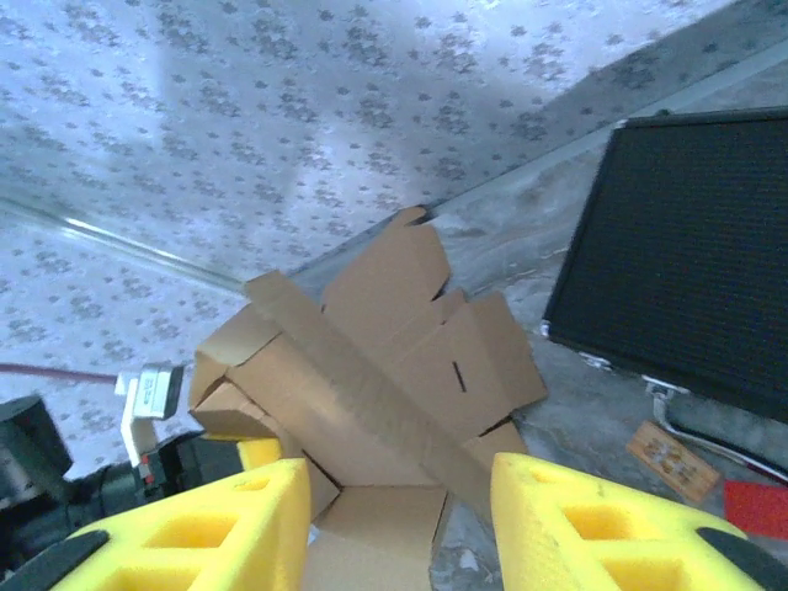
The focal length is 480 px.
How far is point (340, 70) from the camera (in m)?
0.484
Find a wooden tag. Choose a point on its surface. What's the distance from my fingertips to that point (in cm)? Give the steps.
Where the fingertips would meet: pixel (401, 478), depth: about 9.3 cm
Wooden tag: pixel (687, 474), depth: about 34.2 cm
Forward = object depth - fingertip depth = 34.2 - 9.3 = 24.9 cm
Right of the fingertips: about 20.9 cm
Down from the fingertips: about 9.3 cm
Distance = sqrt(forward^2 + right^2 + down^2) = sqrt(24.9^2 + 20.9^2 + 9.3^2) = 33.8 cm
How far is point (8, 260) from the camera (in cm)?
73.1
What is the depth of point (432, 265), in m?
0.625
